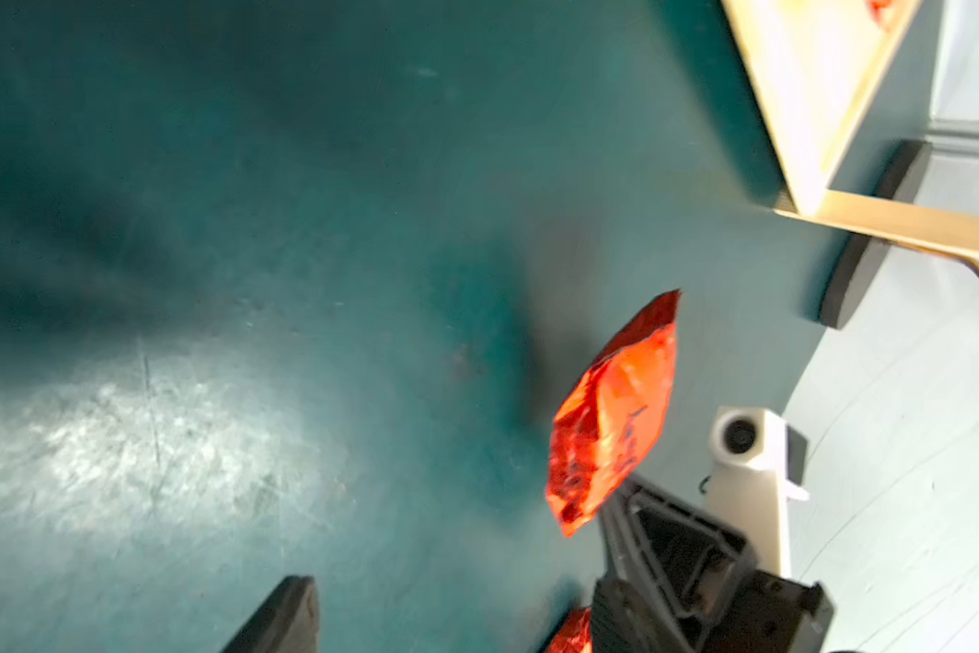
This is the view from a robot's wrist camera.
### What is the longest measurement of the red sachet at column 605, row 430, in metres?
0.085 metres.

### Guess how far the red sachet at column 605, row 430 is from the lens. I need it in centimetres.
18.3 centimetres.

